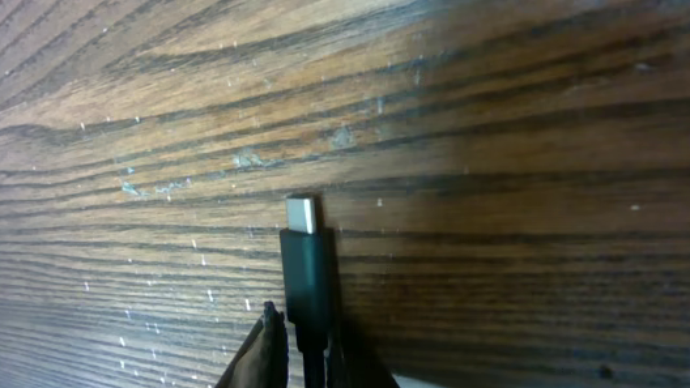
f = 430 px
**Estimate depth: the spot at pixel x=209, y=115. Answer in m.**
~0.097 m

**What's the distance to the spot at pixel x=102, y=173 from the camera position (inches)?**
~4.7 in

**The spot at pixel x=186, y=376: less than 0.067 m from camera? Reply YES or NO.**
NO

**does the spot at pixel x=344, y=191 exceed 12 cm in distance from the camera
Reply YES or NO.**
NO

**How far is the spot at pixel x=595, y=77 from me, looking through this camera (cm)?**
~6.4 cm

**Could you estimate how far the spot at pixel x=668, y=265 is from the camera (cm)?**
~6.7 cm

